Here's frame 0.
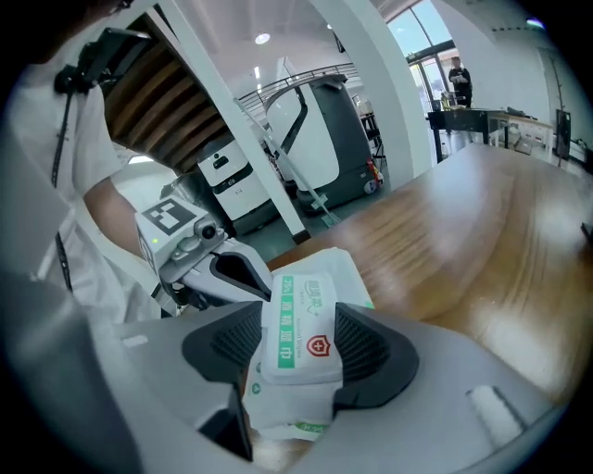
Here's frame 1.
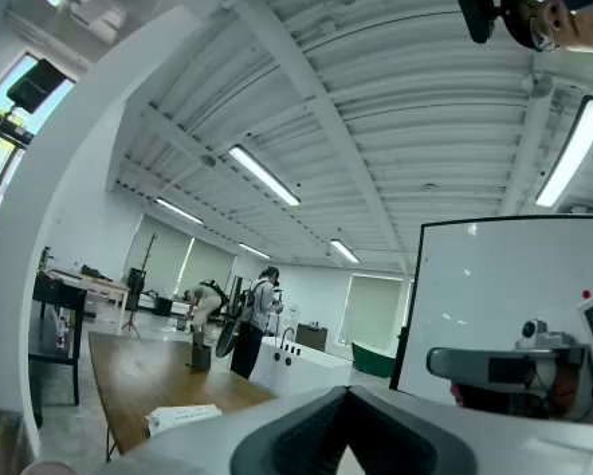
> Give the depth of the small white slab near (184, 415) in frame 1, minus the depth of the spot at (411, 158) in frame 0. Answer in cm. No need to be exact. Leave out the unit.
-26
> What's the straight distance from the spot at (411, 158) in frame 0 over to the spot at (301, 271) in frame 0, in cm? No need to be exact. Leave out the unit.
94
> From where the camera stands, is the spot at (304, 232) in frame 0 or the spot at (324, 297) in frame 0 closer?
spot at (324, 297) in frame 0
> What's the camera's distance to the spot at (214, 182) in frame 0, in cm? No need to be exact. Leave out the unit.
126
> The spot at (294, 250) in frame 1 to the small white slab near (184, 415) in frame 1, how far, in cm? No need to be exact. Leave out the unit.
502
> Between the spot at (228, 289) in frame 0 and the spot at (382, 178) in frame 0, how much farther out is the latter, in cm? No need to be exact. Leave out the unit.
94
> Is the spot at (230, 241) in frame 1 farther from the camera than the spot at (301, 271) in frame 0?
yes
